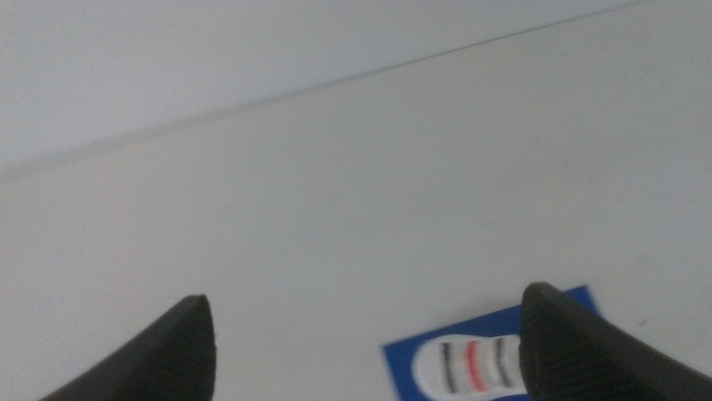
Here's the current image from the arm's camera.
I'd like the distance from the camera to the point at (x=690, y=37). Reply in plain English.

Close to 57.1 cm.

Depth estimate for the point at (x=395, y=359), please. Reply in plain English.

The depth is 46.6 cm.

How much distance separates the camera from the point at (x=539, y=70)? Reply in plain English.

Looks like 58.0 cm.

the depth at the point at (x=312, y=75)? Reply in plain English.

Maybe 58.2 cm.

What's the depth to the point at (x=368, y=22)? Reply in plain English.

The camera is 53.7 cm from the point at (x=368, y=22).

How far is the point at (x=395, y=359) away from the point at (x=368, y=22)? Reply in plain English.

Estimated: 34.4 cm.

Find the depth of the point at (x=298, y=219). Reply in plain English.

The depth is 54.0 cm.

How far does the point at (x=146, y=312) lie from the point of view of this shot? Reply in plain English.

Its depth is about 52.0 cm.

